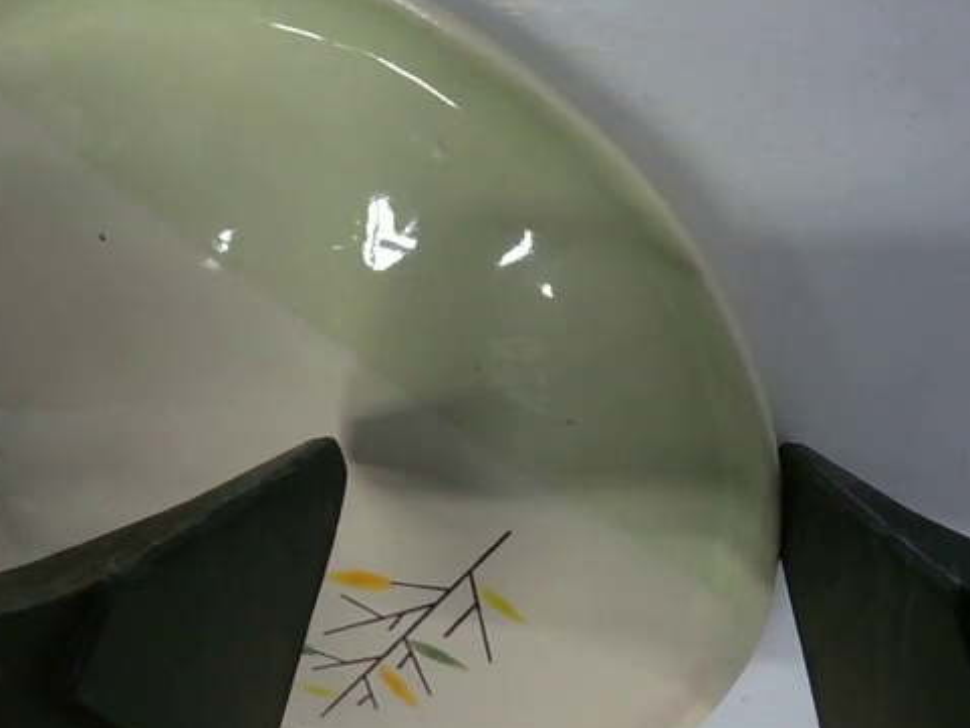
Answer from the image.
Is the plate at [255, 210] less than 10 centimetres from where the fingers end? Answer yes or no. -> Yes.
